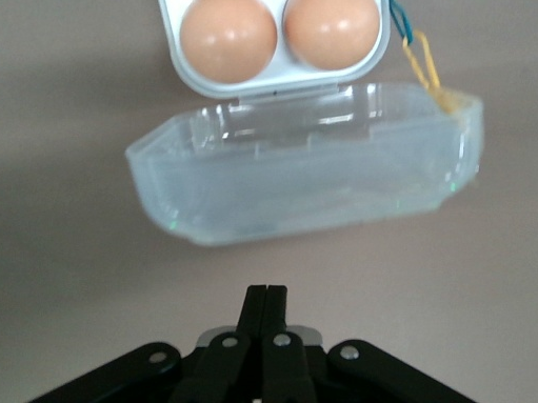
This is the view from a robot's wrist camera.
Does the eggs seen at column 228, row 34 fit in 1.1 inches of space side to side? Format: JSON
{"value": false}

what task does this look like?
Can't tell for sure, but it may be about to handle the eggs or their open carton.

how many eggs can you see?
Two eggs are visible.

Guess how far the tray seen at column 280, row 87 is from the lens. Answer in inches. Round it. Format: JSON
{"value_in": 8}

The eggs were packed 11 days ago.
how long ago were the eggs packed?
11 days ago

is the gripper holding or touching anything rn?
No, the gripper's closed and not touching anything.

